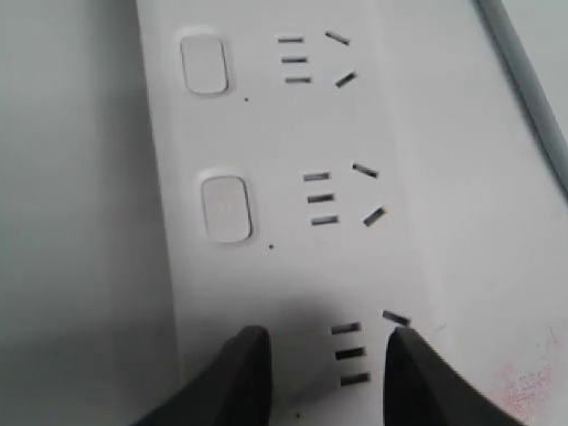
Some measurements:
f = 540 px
### How far above or below the gripper's pointing line does the switch at (202, 50) sit in the in-hand camera? I need it in cm. Round it.
7 up

### Would you need to slide right to line up with the switch at (202, 50)?
No

### Question for the scene: gripper goes 3.1 centimetres ahead in its facing direction — is the switch at (202, 50) still beyond it?
Yes

